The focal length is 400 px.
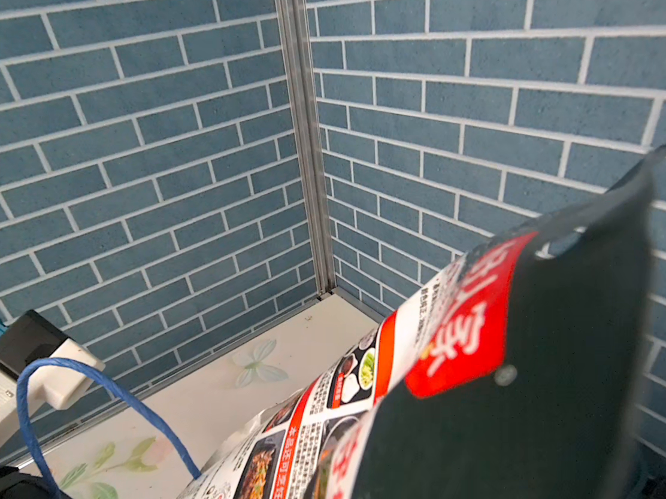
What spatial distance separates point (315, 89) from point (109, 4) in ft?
1.007

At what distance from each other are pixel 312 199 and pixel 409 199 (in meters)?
0.237

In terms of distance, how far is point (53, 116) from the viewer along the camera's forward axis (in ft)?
1.688

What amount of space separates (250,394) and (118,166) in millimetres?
375

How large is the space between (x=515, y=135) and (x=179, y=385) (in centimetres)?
59.1

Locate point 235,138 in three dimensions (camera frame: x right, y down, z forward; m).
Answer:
(-0.160, -0.165, 0.676)

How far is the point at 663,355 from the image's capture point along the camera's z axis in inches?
15.76

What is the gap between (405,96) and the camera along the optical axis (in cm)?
55.3

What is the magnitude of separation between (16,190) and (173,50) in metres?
0.272

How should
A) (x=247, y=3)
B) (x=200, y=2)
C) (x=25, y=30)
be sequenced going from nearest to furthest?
(x=25, y=30), (x=200, y=2), (x=247, y=3)

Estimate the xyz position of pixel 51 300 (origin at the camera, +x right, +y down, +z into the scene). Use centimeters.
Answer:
(-41.4, 7.1, 56.7)

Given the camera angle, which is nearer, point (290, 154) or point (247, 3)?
point (247, 3)

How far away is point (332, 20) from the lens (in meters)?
0.614

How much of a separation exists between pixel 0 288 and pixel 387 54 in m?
0.592

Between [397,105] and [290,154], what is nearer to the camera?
[397,105]

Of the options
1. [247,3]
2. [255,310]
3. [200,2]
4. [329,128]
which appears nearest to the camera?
[200,2]

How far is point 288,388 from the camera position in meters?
0.632

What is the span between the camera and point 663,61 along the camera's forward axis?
33.8 cm

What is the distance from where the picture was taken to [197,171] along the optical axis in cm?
65.1

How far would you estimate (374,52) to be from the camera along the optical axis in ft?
1.876

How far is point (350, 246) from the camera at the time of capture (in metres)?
0.772

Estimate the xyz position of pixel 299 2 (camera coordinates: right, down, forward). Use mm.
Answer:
(-52, -344, 651)

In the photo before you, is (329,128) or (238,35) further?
(329,128)
